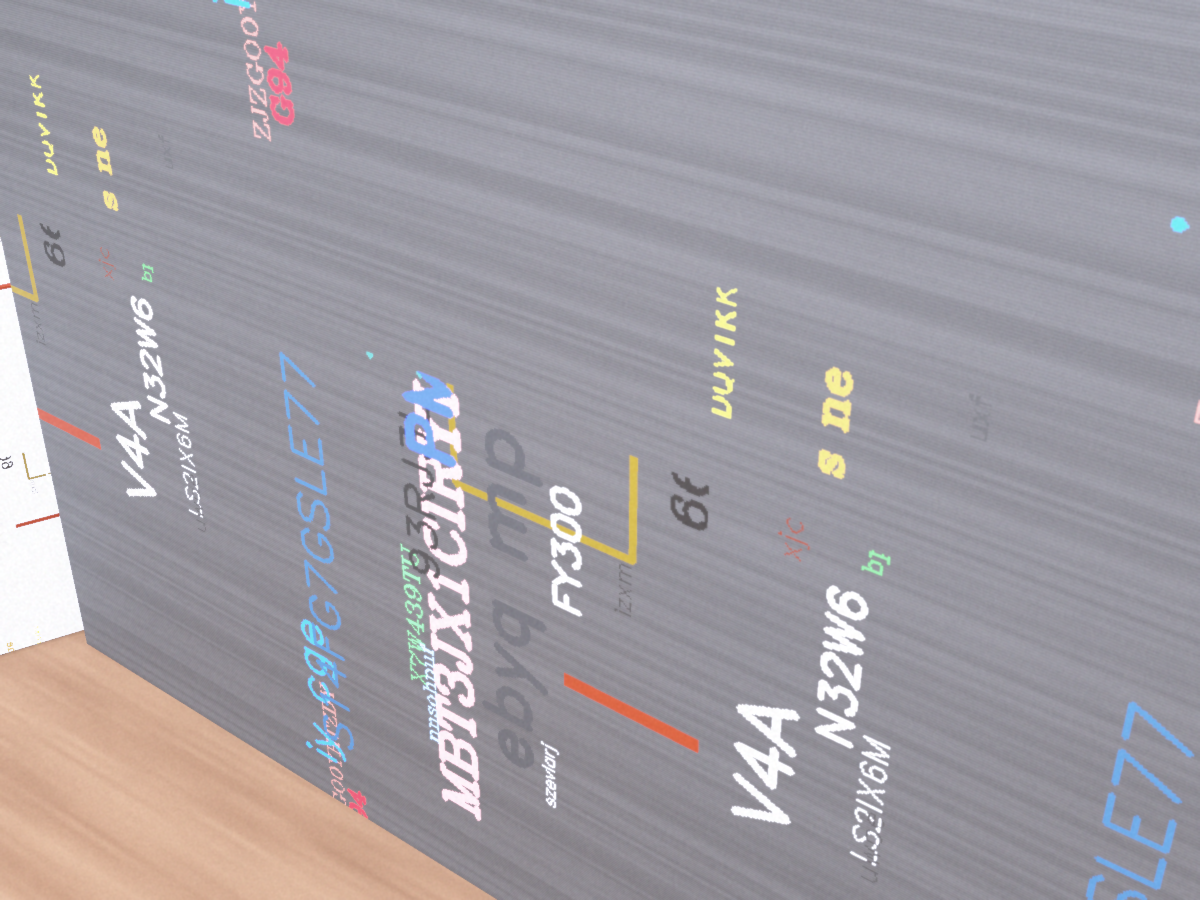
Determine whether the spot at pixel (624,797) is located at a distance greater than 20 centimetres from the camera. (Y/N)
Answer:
Y
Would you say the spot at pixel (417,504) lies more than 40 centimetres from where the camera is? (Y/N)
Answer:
N
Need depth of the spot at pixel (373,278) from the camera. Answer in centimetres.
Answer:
Around 23.9 centimetres
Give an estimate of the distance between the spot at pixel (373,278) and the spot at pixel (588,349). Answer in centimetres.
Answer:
Around 4.3 centimetres
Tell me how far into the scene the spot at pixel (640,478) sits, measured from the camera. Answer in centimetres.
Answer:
Around 21.9 centimetres
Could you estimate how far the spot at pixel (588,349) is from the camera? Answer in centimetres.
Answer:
Around 21.6 centimetres
